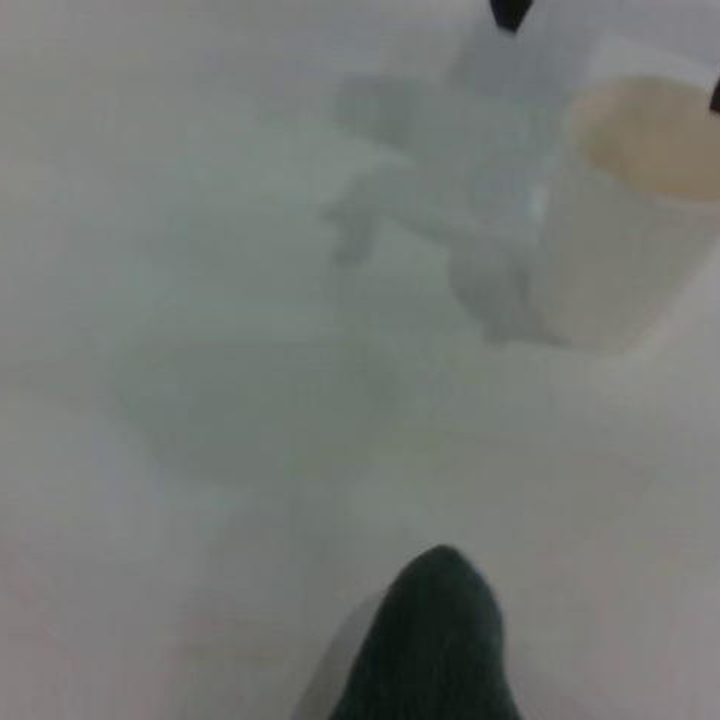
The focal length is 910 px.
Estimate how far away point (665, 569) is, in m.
0.289
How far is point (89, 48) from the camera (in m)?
0.458
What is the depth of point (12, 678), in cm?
25.4
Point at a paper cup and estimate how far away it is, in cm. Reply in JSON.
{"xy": [636, 209], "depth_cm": 28.6}
